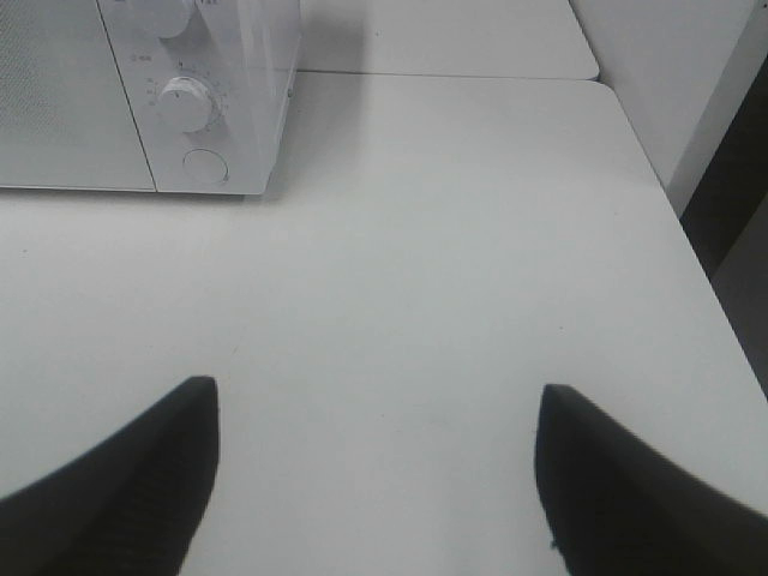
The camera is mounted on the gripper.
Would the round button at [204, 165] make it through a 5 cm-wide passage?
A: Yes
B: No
A

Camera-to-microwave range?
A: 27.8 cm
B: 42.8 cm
B

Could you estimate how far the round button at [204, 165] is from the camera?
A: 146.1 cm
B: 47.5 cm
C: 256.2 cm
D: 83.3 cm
B

